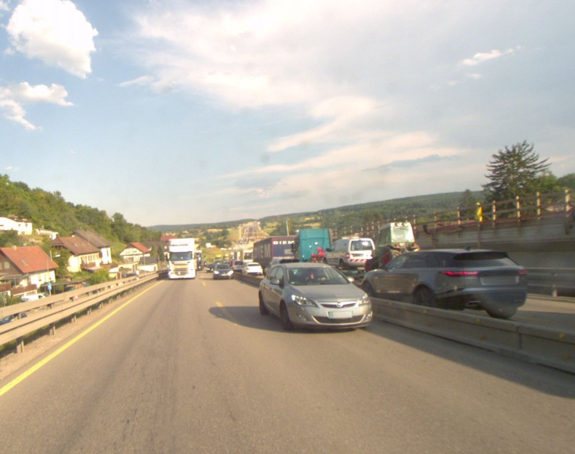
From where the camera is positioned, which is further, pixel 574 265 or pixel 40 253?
pixel 40 253

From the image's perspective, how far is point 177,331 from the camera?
9.35 meters

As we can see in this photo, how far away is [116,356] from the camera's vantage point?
6.74 m

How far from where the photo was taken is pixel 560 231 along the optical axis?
22222mm

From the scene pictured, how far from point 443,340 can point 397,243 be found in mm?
11590

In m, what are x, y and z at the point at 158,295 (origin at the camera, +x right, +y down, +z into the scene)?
(-6.85, 3.53, 19.98)

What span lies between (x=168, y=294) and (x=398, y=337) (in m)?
14.1

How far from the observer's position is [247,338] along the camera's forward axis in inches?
338

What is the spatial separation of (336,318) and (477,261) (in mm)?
3046

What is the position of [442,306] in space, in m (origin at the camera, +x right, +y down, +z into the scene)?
(3.15, 1.79, 9.91)

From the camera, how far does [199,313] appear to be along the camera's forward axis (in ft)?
42.5

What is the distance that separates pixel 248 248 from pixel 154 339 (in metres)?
65.3

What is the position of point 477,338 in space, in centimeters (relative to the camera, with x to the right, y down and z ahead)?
(284, 181, 736)

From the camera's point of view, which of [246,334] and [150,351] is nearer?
[150,351]

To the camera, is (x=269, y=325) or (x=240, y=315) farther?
(x=240, y=315)

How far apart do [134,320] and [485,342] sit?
8.59 metres

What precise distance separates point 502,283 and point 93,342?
850 cm

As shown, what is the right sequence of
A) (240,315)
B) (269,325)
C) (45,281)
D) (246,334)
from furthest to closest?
(45,281), (240,315), (269,325), (246,334)

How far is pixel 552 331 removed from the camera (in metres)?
9.85

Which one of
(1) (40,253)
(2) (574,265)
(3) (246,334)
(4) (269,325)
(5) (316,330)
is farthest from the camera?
(1) (40,253)

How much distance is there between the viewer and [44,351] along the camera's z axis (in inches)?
284

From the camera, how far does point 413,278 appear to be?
10977mm

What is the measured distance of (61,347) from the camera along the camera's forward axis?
24.1 ft
